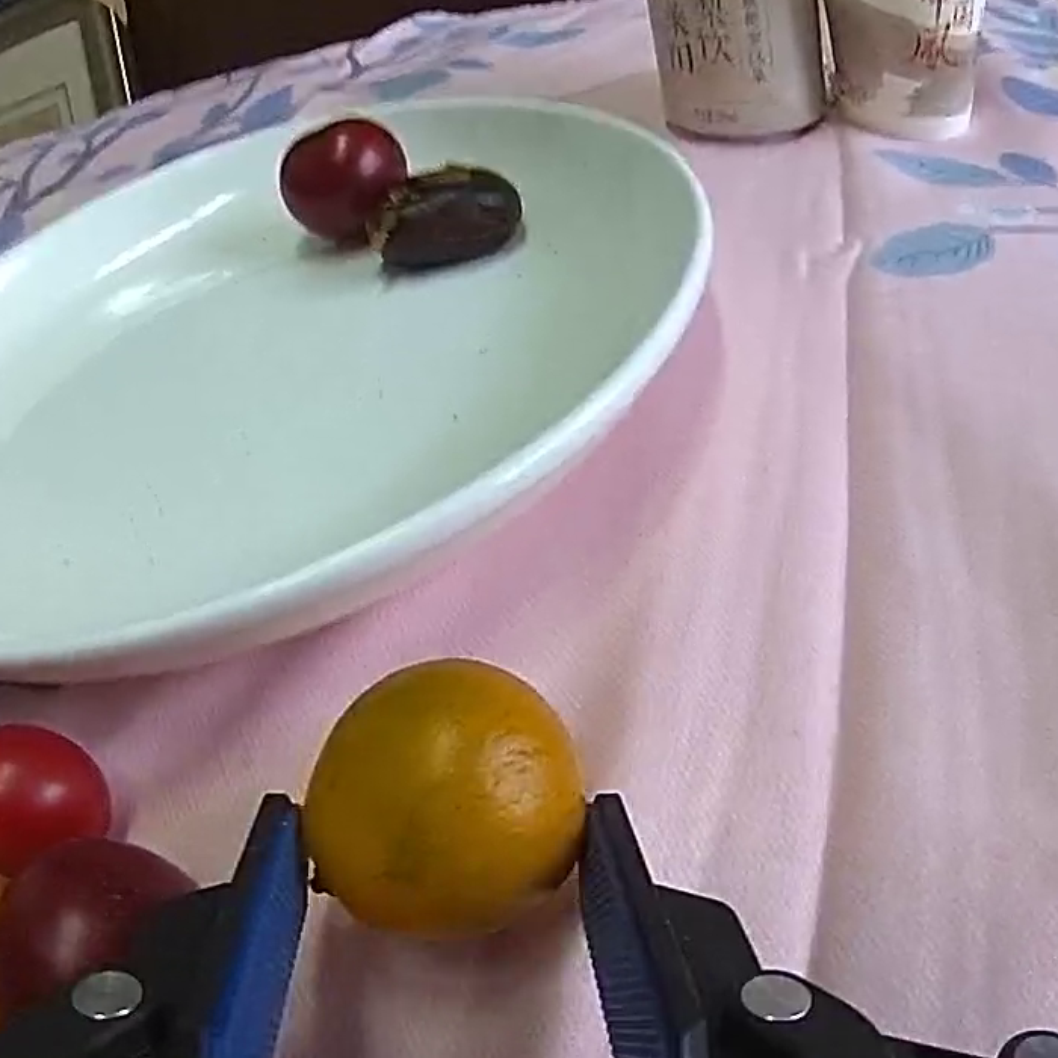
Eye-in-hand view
(1) would the small yellow-orange citrus fruit be more than 2 inches across
A) No
B) Yes
Solution: A)
(2) which one is more distant the small yellow-orange citrus fruit or the plate
A) the small yellow-orange citrus fruit
B) the plate
Solution: B)
